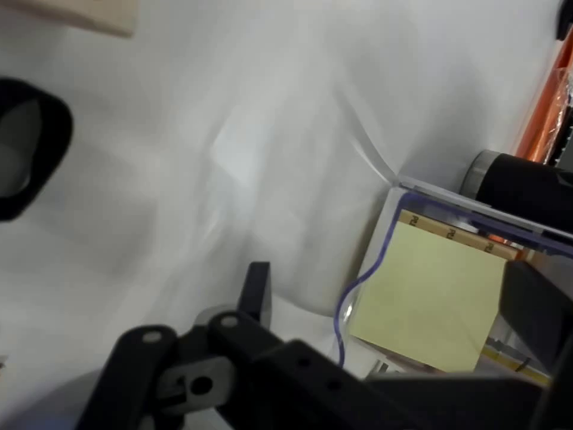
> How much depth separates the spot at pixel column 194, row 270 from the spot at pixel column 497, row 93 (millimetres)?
The gap is 182 millimetres.
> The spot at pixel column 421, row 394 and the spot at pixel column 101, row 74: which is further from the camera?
The more distant is the spot at pixel column 101, row 74.
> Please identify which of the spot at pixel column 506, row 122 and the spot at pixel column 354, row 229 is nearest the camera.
Pretty sure it's the spot at pixel column 354, row 229.
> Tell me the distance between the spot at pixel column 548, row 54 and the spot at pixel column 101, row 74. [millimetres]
461 millimetres or so.
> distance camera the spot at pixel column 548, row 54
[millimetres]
Close to 436 millimetres.
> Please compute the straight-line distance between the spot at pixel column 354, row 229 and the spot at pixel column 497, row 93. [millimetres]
I get 201 millimetres.
